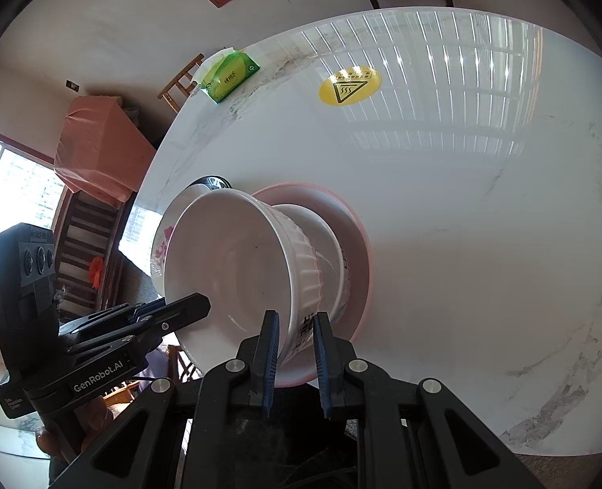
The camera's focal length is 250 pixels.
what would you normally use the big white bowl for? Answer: it's normally used for holding or serving food.
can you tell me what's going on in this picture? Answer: a black gripper is at a glossy white table with a tilted white bowl and other dishes, with a green packet farther back and wooden chairs in the background.
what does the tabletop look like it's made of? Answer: polished marble or a marble-look material
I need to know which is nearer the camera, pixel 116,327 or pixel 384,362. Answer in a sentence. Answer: Of pixel 116,327 and pixel 384,362, the shallower in depth is pixel 116,327.
